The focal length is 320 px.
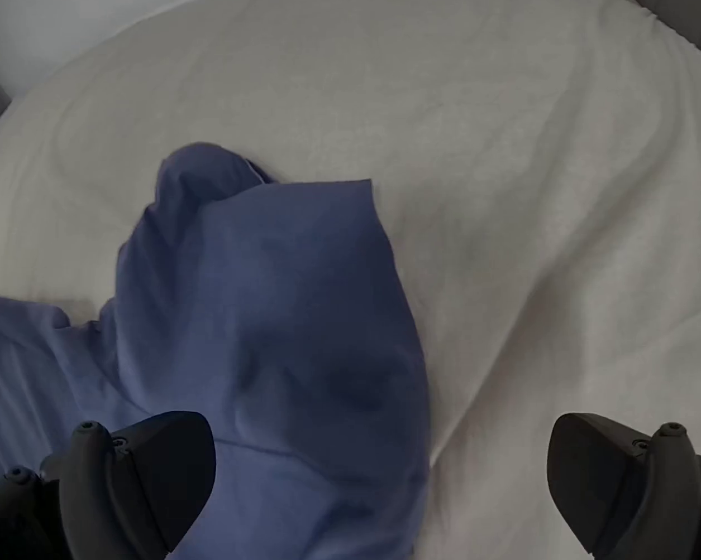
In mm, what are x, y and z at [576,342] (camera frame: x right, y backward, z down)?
(105, -121, 31)

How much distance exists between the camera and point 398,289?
0.146m

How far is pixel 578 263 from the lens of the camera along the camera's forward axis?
133 millimetres

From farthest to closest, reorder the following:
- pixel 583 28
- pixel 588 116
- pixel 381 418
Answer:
pixel 583 28 > pixel 588 116 > pixel 381 418

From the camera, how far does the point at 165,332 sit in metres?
0.156

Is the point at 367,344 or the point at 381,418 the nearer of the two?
the point at 381,418

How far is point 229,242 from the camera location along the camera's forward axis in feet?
0.672

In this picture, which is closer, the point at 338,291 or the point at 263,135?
the point at 338,291

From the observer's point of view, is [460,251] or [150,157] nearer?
[460,251]

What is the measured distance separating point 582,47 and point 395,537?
1.422 ft

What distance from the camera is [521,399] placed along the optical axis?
0.389 ft

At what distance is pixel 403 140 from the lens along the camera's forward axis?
18.1 centimetres

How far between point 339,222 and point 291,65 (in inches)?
7.28

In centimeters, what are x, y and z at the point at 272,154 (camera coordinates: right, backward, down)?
(-5.2, -19.2, -8.1)

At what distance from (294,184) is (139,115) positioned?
0.226 meters

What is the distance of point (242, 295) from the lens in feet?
0.643

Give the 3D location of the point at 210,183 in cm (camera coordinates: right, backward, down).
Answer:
(-8.7, -17.9, -5.8)

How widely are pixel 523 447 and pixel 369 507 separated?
0.072 meters

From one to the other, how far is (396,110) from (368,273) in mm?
122

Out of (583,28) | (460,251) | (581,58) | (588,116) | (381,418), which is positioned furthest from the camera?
(583,28)

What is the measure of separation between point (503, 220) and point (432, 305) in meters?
0.060

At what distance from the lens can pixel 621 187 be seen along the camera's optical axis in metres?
0.142

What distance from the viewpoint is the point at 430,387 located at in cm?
12.8
